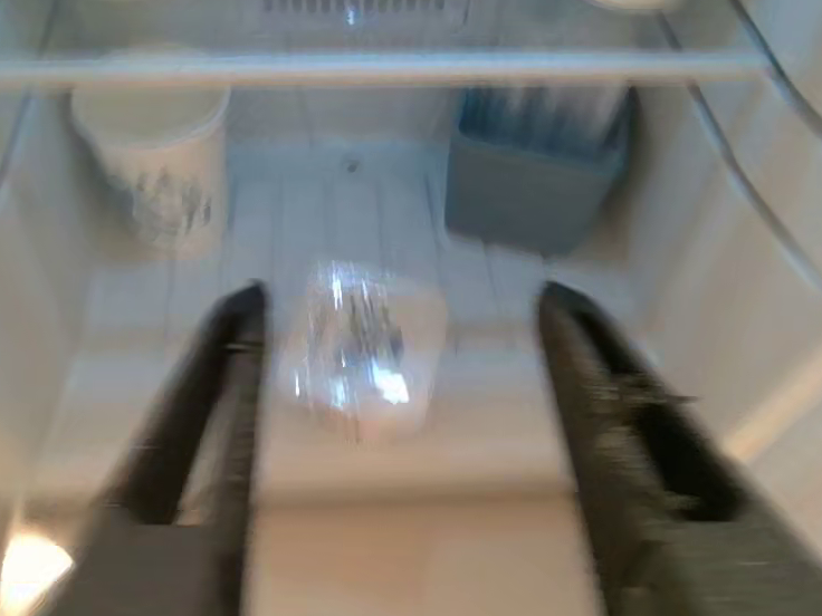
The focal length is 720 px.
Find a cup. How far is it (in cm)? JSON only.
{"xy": [359, 347], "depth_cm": 30.4}
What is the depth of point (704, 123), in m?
0.304
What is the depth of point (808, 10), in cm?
23.9
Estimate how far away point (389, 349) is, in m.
0.303
